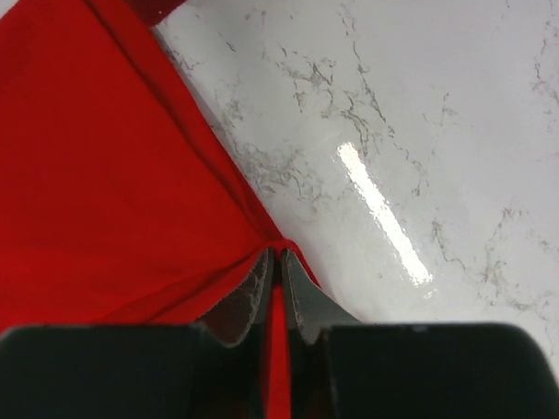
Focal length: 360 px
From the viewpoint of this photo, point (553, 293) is 168 mm away.
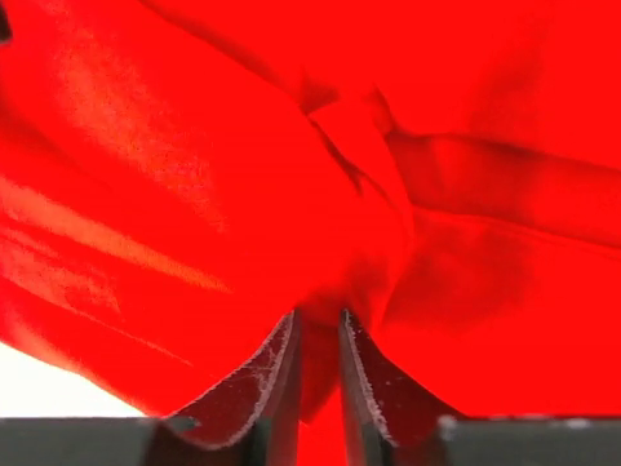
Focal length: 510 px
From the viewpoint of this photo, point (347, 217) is 145 mm away.
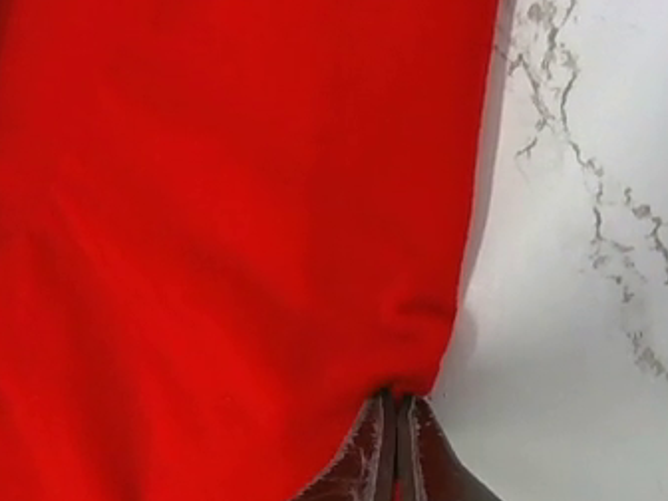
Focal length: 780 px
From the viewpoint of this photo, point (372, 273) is 148 mm away.
